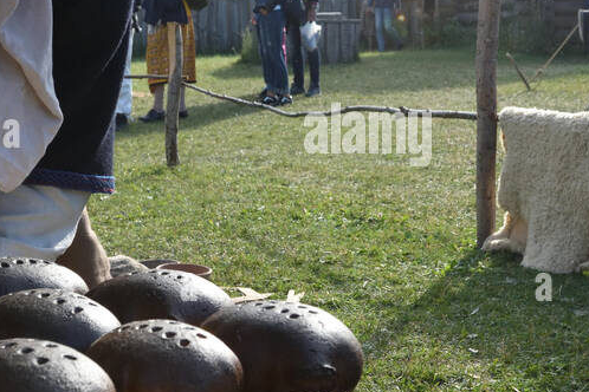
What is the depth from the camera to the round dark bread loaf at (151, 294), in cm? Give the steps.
Opposite edges: (88, 293), (230, 297)
True size across the view ≈ 28.6 cm
Apparent size = sqrt((230 - 88)^2 + (297 - 293)^2) = 142 px
Focal length ≈ 1120 px
Depth = focal length * true size / apparent size = 1120 * 28.6 / 142 = 225.6 cm
